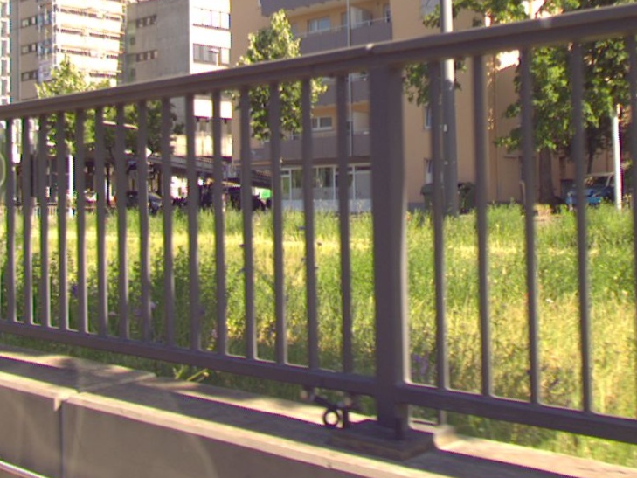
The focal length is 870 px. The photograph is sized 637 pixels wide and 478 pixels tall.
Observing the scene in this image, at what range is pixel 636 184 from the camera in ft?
109

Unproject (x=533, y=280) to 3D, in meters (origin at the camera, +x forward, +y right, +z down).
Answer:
(7.45, 1.83, 0.34)

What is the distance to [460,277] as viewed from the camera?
662 cm

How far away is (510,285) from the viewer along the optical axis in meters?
6.72

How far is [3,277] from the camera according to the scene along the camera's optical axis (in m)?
7.60

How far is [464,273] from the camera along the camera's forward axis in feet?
22.1

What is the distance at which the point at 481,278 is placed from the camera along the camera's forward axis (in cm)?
641

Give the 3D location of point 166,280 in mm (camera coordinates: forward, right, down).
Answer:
(10968, -1890, 484)

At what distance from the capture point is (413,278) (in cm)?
721

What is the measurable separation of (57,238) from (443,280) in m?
17.5

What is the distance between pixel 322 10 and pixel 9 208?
46585mm

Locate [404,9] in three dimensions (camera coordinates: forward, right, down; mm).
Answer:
(43181, 4375, -11255)

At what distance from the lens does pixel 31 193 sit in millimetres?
3361

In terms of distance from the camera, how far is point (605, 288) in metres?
6.33
